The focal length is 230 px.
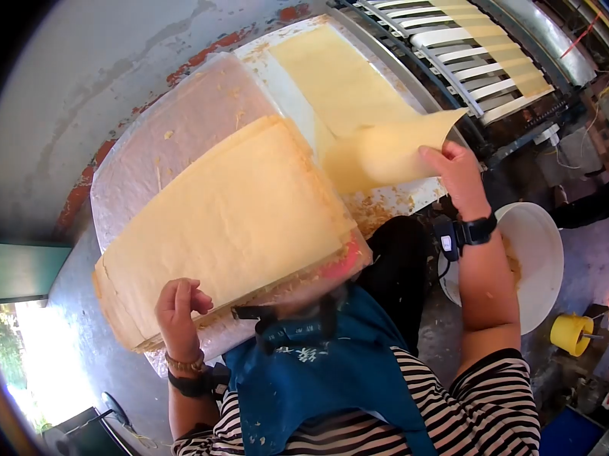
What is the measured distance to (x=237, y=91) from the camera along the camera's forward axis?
0.545 meters

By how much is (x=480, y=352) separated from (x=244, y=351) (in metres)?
0.472

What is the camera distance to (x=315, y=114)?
650 mm

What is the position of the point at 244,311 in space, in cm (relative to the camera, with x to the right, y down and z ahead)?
(-14.0, 18.9, 49.5)

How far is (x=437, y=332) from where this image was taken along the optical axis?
855mm

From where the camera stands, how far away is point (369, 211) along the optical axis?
2.001ft

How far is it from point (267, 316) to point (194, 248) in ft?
0.688

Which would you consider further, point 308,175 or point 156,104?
point 156,104

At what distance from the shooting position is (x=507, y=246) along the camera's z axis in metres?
0.724

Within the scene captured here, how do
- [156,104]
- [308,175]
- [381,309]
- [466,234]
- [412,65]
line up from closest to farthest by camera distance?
[466,234] < [308,175] < [381,309] < [156,104] < [412,65]

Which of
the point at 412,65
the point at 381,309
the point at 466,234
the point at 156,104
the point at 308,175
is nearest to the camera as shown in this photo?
the point at 466,234

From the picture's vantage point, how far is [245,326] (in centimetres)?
50.0

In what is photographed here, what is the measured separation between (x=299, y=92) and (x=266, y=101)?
0.662ft

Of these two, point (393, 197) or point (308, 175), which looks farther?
point (393, 197)

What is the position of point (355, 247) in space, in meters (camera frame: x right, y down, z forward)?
(0.104, 0.040, 0.474)

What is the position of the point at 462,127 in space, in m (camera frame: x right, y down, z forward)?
(0.419, -0.277, 0.485)

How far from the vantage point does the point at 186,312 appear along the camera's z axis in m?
0.279

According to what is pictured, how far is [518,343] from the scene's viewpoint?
196 mm

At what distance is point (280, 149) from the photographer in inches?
15.83

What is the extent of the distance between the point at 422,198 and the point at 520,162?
0.795 metres

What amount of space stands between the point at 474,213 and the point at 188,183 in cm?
50.9

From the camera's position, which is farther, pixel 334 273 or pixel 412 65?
pixel 412 65

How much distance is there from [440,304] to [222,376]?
931mm
